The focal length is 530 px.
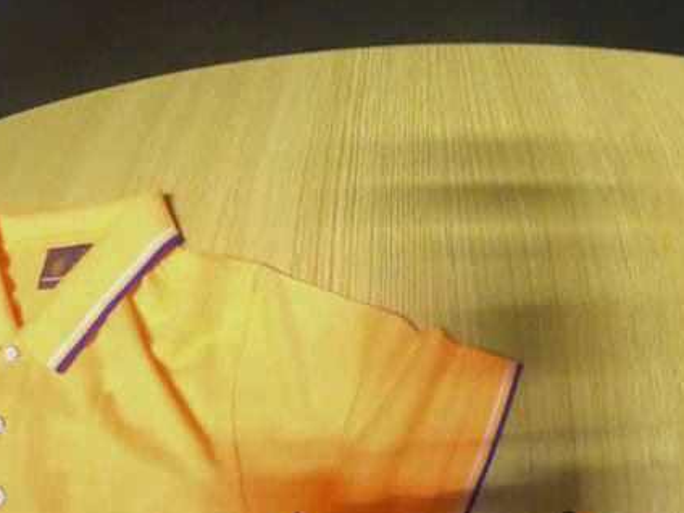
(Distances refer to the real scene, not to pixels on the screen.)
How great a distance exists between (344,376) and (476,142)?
0.547 ft

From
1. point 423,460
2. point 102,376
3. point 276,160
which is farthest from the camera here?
point 276,160

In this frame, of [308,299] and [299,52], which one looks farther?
[299,52]

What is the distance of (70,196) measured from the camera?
0.329 m

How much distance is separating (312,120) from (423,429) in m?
0.222

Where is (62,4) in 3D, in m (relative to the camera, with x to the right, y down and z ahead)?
(-0.217, -0.217, 0.301)

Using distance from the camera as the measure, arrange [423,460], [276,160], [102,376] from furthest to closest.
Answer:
[276,160] → [102,376] → [423,460]

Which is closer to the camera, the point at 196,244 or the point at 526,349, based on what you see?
the point at 526,349

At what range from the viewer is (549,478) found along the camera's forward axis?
0.174 metres

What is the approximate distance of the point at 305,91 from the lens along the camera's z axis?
339 mm

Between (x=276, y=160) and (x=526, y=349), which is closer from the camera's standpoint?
(x=526, y=349)

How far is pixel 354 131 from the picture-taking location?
12.05 inches

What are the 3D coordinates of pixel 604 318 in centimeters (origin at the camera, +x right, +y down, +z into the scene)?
(11.7, 3.0, 20.9)

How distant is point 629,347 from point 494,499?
9.6 centimetres

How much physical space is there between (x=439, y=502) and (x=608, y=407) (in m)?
0.084

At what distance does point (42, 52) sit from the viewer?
1.128 feet

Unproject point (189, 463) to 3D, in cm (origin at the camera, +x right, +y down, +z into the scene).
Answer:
(-7.1, 10.1, 20.5)

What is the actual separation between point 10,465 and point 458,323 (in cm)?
25.3

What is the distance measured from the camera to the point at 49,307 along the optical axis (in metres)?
0.264

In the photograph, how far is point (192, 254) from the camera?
10.78 inches

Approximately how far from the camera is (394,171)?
28.1 centimetres

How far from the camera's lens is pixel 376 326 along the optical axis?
0.753 ft

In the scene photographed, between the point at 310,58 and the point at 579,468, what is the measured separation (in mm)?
345
